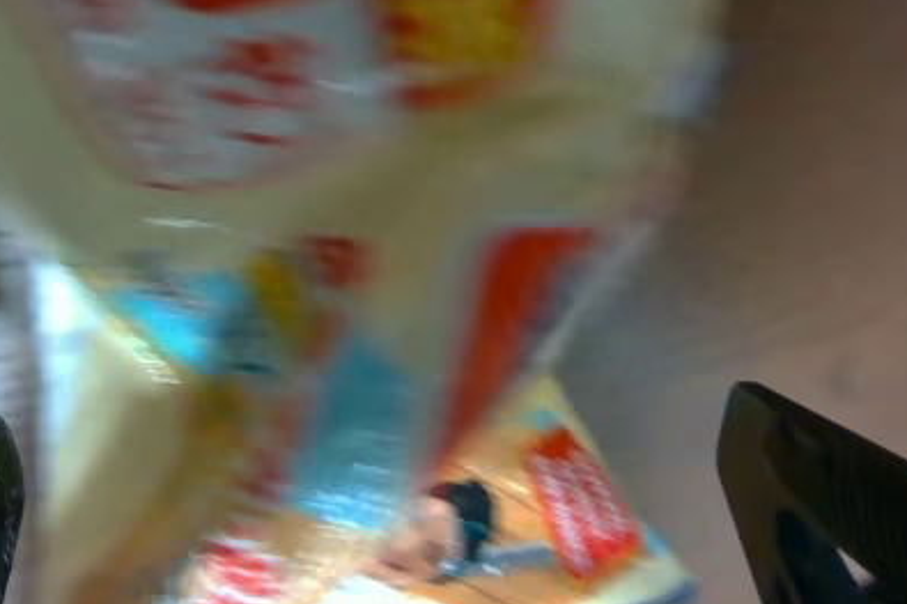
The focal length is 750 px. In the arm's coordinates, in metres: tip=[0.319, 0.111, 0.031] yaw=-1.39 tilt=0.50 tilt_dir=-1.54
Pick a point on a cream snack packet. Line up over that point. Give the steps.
Cream snack packet: at (278, 26)
Spot straight below the gripper: (229, 295)
Offset right in the picture ≈ -0.013 m (as if seen from straight overhead; perspective puts the point's pixel right of the landing spot)
Offset up in the picture ≈ 0.062 m
Picture right, in the arm's axes = (cos(yaw), sin(yaw)) = (cos(-1.39), sin(-1.39)) = (0.180, -0.984)
Picture up, in the arm's axes = (-sin(yaw), cos(yaw)) = (0.984, 0.180)
Move = offset right * picture right + offset up * picture up = -0.013 * (0.180, -0.984) + 0.062 * (0.984, 0.180) = (0.059, 0.024) m
New position = tip + move = (0.319, 0.111) + (0.059, 0.024) = (0.378, 0.135) m
Length of the move = sqrt(0.059^2 + 0.024^2) = 0.064 m
Already lined up (within 0.02 m)? 0.064 >= 0.02, so no
